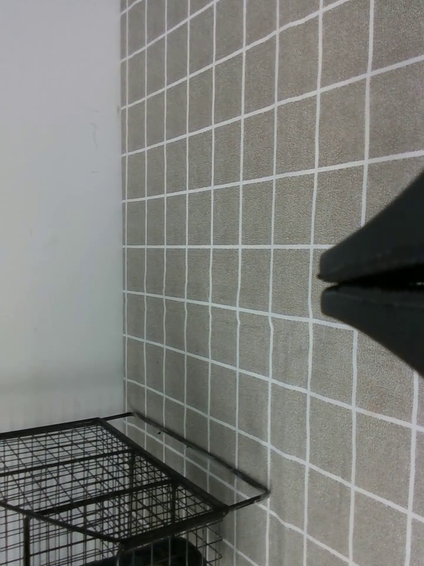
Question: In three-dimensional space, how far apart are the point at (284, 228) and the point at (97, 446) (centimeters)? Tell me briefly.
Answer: Somewhere around 31.8 cm.

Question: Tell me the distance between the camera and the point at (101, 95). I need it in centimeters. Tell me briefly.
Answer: The camera is 57.1 cm from the point at (101, 95).

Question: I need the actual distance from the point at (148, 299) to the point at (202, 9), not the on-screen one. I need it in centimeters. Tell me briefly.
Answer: That's roughly 26.7 cm.

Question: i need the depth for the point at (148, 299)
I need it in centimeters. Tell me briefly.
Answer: That's 54.7 cm.

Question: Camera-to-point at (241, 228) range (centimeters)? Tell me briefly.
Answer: The camera is 41.5 cm from the point at (241, 228).

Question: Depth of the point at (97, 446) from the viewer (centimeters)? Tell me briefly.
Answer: Estimated at 54.8 cm.

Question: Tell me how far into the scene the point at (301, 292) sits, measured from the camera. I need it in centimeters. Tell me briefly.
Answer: About 36.4 cm.

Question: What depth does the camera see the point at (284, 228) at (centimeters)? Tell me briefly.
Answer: Estimated at 37.6 cm.

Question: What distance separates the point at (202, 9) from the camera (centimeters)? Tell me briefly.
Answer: Roughly 44.7 cm.

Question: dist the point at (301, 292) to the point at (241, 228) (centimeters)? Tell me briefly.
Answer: Approximately 8.1 cm.

